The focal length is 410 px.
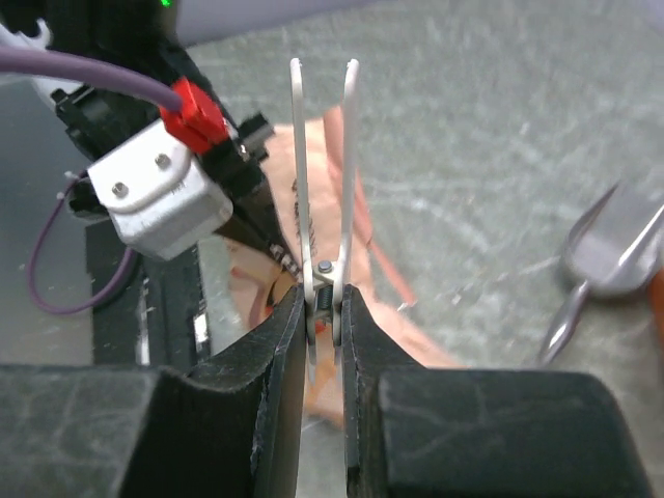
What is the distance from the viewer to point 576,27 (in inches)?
24.17

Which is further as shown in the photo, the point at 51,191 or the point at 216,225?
the point at 51,191

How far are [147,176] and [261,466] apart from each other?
0.410 ft

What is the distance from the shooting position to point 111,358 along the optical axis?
40.9 centimetres

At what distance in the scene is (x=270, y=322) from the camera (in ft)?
0.347

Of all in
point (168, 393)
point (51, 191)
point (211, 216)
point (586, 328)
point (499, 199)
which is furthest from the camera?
point (51, 191)

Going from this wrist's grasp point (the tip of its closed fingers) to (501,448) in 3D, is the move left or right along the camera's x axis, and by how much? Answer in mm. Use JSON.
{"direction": "right", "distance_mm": 17}

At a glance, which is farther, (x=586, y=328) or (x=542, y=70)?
(x=542, y=70)

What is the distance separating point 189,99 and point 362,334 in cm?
10.2

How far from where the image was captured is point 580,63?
0.576 m

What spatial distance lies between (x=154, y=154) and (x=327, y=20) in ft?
1.960

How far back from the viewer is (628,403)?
0.368 m

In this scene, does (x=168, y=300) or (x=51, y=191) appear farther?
(x=51, y=191)

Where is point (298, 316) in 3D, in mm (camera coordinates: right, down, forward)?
(-11, 19, 110)

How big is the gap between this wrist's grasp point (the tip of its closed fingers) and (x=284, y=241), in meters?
0.151

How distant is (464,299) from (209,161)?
331 mm

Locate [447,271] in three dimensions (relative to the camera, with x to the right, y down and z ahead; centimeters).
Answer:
(11.6, 2.6, 43.8)

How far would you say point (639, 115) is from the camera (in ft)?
1.722

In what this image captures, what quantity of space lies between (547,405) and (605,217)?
1.646ft

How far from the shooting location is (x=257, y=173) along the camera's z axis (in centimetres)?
21.1

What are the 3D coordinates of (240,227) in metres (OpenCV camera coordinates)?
(-0.063, -0.012, 0.259)

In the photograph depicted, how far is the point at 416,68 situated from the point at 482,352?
41.0cm

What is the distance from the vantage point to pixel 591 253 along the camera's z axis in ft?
1.432

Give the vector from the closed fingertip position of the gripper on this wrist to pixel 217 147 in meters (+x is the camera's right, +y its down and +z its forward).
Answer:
(-0.042, -0.057, 0.010)

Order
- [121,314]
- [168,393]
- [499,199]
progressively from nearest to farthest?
[168,393] → [121,314] → [499,199]

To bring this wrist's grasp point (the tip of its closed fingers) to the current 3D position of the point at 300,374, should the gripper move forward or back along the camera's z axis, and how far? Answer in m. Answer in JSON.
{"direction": "back", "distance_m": 0.038}

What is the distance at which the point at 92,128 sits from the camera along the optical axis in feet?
1.253
